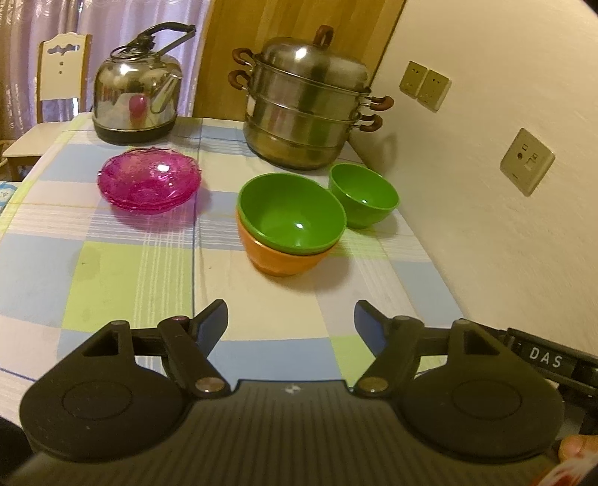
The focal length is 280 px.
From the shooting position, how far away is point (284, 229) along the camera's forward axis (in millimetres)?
422

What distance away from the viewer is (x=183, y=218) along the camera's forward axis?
0.431 meters

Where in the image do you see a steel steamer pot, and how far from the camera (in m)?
(306, 108), 0.515 m

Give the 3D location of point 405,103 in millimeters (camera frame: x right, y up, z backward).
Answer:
(291, 342, -614)

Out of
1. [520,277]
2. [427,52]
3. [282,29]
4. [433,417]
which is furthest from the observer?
[282,29]

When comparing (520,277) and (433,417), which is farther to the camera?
(520,277)

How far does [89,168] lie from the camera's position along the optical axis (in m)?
0.437

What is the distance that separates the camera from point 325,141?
0.577 metres

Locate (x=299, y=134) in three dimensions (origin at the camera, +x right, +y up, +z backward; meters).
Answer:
(0.016, 0.212, -0.553)

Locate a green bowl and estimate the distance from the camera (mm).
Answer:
(289, 218), 427 mm

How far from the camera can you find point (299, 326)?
0.348 m

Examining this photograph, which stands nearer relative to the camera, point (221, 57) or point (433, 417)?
point (433, 417)

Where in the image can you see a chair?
(61,74)

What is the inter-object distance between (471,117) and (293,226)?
416mm

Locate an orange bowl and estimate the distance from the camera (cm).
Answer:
(284, 260), 33.6 cm

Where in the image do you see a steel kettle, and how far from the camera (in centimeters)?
(136, 97), 46.3 centimeters

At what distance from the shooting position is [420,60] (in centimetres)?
54.3

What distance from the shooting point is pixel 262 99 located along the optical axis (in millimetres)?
530

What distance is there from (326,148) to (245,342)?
0.449 meters

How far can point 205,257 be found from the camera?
0.387m

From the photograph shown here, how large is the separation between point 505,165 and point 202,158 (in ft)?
1.964

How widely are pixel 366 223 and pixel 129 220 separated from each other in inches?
16.39
